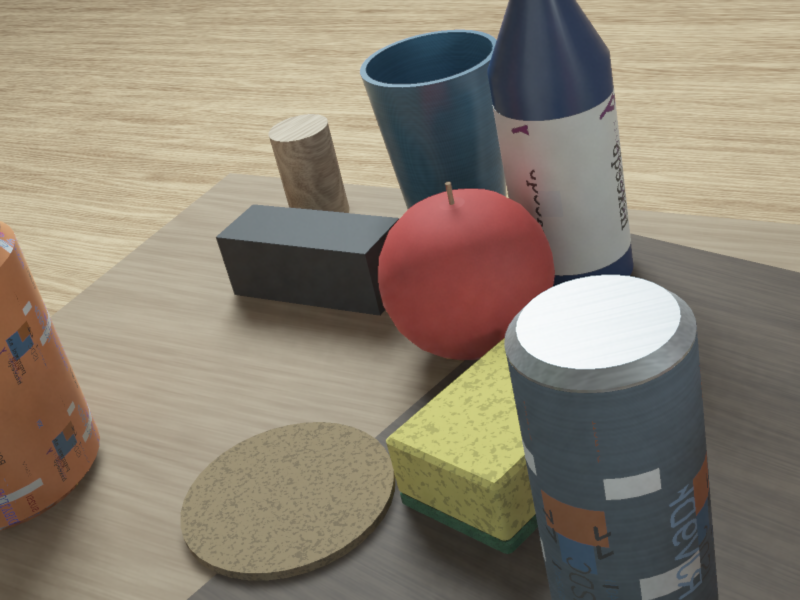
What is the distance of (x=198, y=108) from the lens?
2752 millimetres

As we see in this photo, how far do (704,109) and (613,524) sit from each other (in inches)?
78.87

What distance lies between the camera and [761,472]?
0.456m

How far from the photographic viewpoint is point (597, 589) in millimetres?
351

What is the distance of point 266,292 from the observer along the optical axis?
0.638 m

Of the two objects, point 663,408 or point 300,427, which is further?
point 300,427

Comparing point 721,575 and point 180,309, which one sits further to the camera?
point 180,309

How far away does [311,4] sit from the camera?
3.241m

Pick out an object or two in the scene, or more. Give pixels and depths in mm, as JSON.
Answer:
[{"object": "cup", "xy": [437, 112], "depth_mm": 585}, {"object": "coaster", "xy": [287, 501], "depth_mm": 491}]

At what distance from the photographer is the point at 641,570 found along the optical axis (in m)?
0.343

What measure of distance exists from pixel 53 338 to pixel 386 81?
22.8 cm

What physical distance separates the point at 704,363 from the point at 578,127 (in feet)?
0.389

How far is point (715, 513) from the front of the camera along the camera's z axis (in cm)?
44.3

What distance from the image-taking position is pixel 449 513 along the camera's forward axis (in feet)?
1.503

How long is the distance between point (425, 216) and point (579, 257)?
0.282ft

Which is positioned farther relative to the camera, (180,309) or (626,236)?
(180,309)

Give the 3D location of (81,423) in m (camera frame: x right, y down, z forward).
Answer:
(-0.143, 0.055, 0.531)

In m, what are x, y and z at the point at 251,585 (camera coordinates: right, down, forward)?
(-0.058, 0.111, 0.460)
